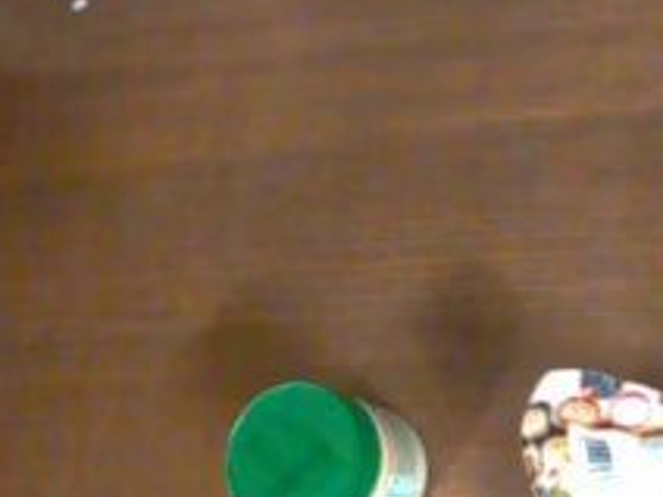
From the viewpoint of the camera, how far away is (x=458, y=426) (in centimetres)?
51.4

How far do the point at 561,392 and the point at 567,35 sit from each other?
22.9 centimetres

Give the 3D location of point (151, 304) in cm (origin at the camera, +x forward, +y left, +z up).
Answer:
(62.5, 10.0, -3.3)

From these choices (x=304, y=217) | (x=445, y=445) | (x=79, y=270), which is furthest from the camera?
(x=79, y=270)

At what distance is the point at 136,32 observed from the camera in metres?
0.696

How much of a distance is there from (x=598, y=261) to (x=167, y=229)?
264mm

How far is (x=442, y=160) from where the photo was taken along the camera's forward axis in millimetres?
565

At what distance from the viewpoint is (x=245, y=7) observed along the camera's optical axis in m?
0.662

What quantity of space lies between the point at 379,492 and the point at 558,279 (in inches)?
5.57

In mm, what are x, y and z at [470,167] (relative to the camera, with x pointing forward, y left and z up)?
(555, -77, 44)

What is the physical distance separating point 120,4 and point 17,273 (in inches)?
7.31

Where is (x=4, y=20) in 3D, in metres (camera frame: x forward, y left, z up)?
(0.753, 0.214, 0.154)

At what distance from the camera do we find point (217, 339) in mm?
597

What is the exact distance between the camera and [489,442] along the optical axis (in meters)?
0.503

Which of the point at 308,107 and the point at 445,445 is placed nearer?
the point at 445,445

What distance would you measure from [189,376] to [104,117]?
0.188m

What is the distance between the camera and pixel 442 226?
1.813 ft

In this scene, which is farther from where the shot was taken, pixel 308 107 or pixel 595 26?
pixel 308 107

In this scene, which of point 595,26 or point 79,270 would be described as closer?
point 595,26

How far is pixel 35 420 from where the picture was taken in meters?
0.637

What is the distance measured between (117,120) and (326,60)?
0.475 feet

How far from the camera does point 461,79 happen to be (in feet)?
1.887

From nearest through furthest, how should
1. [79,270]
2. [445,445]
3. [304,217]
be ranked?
[445,445] → [304,217] → [79,270]
